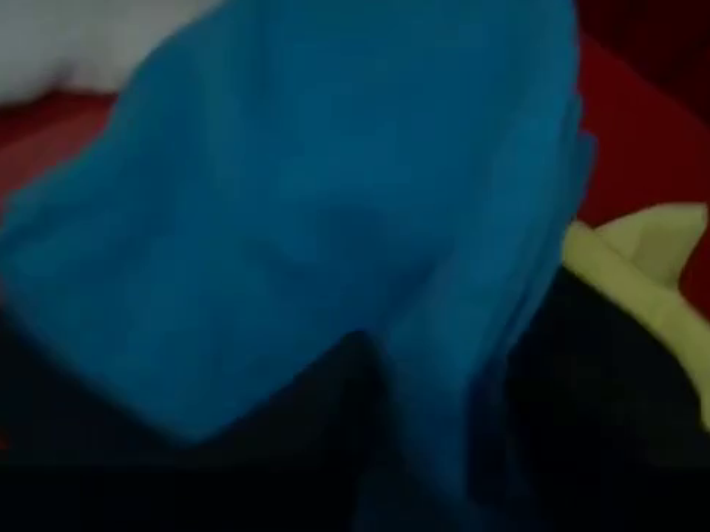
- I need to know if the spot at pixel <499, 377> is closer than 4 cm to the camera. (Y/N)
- N
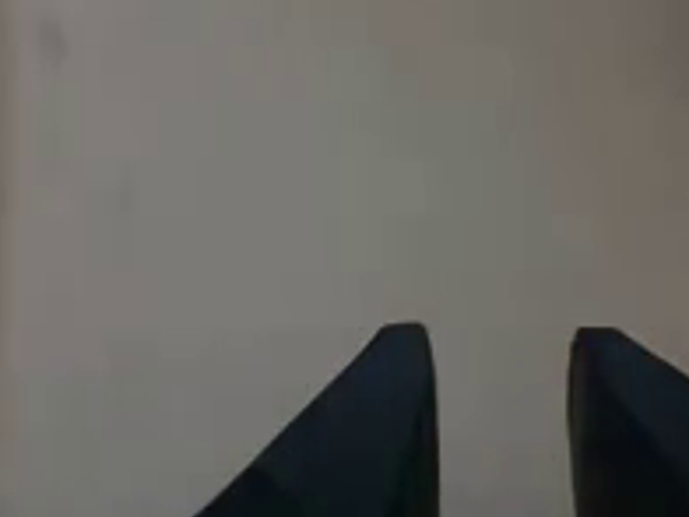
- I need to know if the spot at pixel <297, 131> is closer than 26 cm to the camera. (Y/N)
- Y
